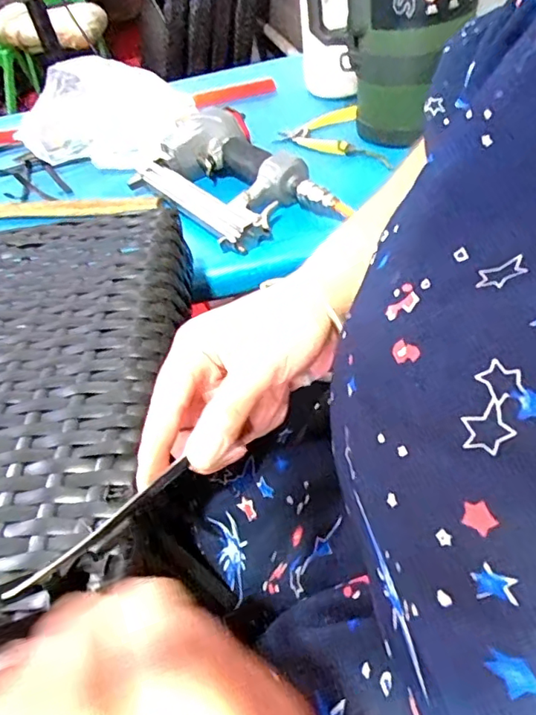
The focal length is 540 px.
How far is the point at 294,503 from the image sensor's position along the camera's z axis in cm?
29.7

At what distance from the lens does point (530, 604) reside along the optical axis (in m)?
0.114

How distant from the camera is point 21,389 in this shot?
33.1 cm

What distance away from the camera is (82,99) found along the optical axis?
77.9 cm

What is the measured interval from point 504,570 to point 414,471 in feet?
0.119

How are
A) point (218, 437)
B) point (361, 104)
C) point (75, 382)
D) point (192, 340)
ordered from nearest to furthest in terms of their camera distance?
point (218, 437), point (192, 340), point (75, 382), point (361, 104)

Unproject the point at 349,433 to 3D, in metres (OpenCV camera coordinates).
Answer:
(0.029, 0.027, 0.193)

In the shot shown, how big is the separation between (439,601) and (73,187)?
75.2 cm

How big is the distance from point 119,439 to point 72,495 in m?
0.038

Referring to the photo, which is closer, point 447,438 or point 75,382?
point 447,438

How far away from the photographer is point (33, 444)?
0.300 meters

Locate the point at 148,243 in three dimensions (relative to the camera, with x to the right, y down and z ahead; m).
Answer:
(-0.094, -0.089, 0.419)

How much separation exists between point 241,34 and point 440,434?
2.052 m

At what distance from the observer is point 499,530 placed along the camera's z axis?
129mm

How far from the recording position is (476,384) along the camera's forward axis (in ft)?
0.499

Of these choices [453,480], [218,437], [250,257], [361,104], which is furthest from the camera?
[361,104]

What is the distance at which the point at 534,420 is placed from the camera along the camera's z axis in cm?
13.7

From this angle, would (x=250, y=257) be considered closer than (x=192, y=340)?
No

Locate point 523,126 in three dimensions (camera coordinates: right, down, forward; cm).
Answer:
(7.8, -7.1, 16.8)

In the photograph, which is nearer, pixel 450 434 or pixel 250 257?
pixel 450 434

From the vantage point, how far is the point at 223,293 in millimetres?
573

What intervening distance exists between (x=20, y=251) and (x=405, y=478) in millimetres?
393

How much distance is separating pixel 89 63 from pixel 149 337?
572 mm
